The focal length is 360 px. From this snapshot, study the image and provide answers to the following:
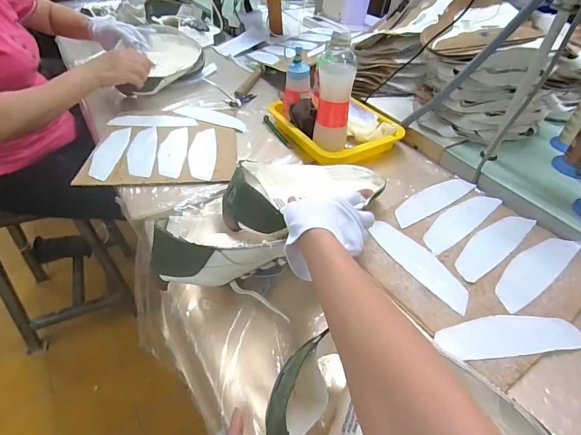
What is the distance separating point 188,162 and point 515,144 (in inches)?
24.78

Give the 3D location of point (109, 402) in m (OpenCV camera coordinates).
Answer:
(-0.515, 0.529, 1.035)

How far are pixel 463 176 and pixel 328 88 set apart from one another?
0.28 m

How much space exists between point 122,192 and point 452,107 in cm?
60.0

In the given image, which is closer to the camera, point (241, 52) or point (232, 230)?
point (232, 230)

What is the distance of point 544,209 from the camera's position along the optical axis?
54.2cm

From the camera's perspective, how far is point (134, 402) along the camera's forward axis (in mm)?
1024

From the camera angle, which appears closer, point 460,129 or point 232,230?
point 232,230

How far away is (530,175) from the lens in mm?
661

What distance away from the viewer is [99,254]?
42.76 inches

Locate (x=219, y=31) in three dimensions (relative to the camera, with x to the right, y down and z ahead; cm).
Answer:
(-23.0, -60.3, 116.7)

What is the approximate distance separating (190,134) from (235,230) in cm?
31.4

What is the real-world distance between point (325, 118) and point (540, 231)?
1.263 ft

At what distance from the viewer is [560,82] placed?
700mm

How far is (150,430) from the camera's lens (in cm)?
96.4

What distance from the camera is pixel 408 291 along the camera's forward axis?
18.05 inches

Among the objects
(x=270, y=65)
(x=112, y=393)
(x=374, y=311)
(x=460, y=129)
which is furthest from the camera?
(x=112, y=393)

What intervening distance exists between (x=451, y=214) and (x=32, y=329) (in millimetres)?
1193

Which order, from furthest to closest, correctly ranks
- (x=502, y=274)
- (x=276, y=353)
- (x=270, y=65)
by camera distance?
(x=270, y=65)
(x=502, y=274)
(x=276, y=353)

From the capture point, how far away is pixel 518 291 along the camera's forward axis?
453 millimetres

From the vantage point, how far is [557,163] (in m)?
0.63

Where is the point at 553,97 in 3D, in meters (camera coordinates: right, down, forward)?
(0.543, -0.247, 0.725)

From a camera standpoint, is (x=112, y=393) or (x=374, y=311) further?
(x=112, y=393)
